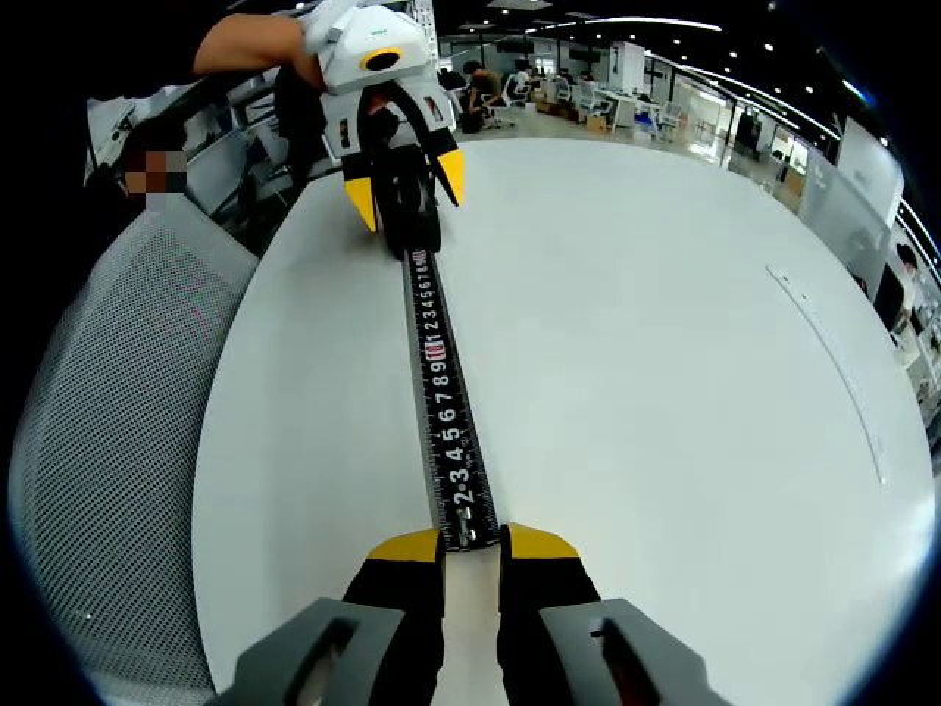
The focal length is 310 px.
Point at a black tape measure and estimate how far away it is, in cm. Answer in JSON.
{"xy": [468, 525], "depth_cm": 11.4}
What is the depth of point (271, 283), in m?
0.243
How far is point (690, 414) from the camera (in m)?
0.145
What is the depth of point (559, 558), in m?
0.077
